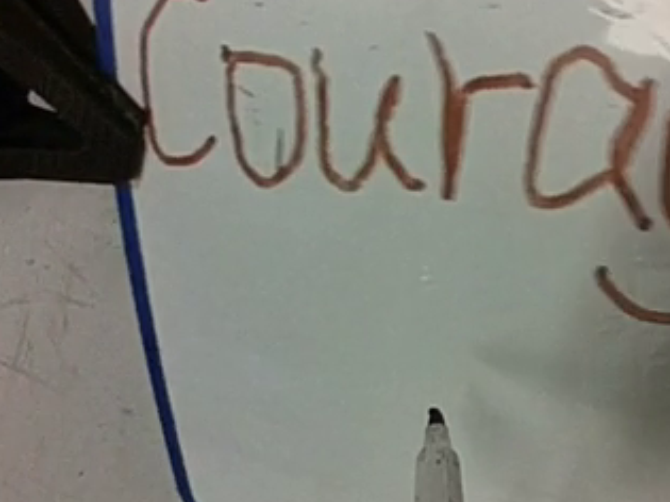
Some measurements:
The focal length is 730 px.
pixel of the reddish handwritten words ... <451, 147>
est. distance point <386, 49> to point <332, 298> ... 2.4 inches
3D distance between point <573, 147> and point <56, 37> ... 5.1 inches
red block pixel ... no red block in view
